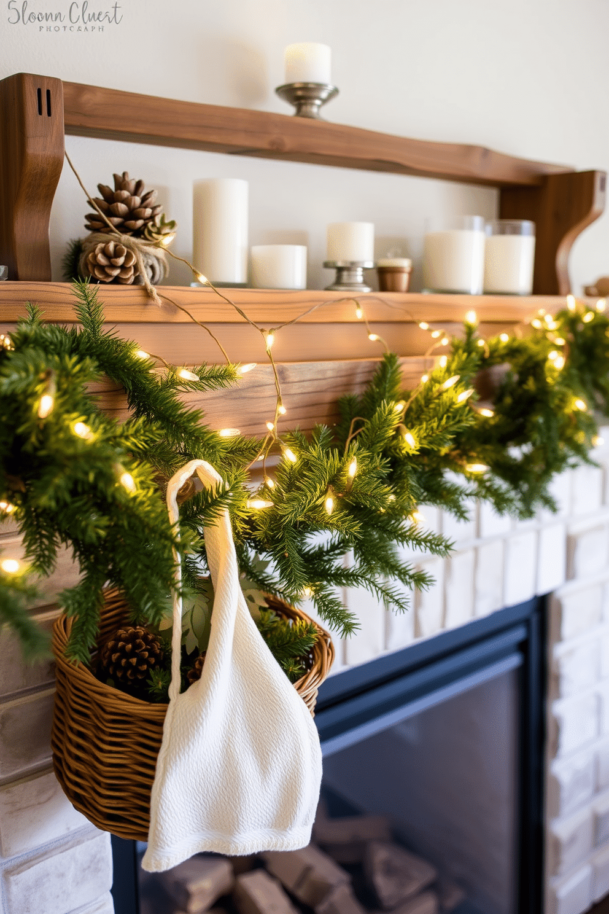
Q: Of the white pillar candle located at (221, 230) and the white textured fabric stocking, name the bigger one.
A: white textured fabric stocking
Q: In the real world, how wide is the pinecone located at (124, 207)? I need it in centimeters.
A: 9
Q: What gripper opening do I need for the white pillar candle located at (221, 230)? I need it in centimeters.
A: 7
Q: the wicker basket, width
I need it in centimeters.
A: 30
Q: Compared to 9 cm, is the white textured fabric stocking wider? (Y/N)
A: Y
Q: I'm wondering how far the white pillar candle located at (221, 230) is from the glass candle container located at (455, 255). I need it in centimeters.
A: 40
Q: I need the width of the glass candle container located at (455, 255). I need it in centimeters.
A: 9
